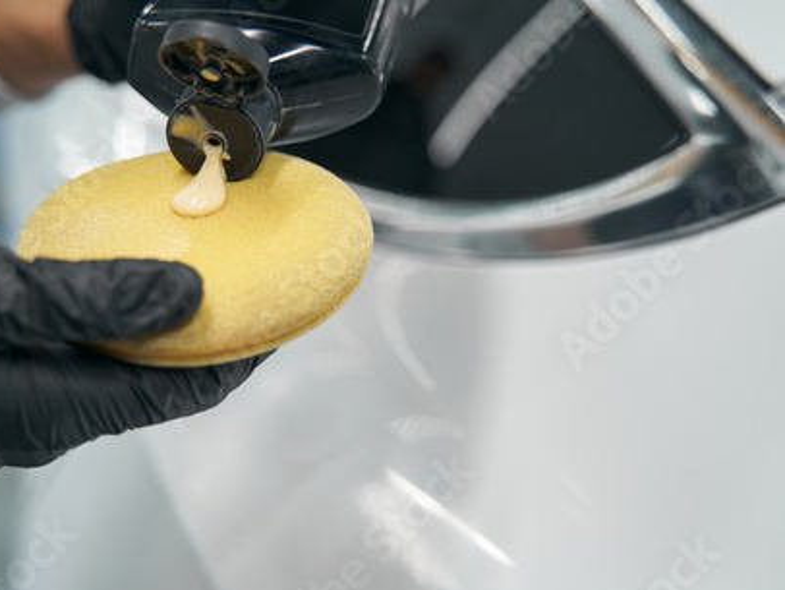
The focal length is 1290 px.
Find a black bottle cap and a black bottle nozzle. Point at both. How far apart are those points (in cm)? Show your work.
Black bottle cap: pixel (215, 60), depth ~ 36.5 cm
Black bottle nozzle: pixel (219, 95), depth ~ 37.8 cm
Difference across the image ~ 0.7 cm
Depth difference = 37.8 - 36.5 = 1.3 cm
Straight-line distance = sqrt(difference across the image**2 + depth difference**2) = sqrt(0.7**2 + 1.3**2) = 1.5 cm
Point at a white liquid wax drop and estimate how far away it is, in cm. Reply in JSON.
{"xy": [205, 186], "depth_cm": 39.0}
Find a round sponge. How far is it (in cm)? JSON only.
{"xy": [231, 250], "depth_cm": 37.5}
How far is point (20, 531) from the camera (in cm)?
50.8
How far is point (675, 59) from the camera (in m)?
0.436
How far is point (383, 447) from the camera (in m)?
0.475
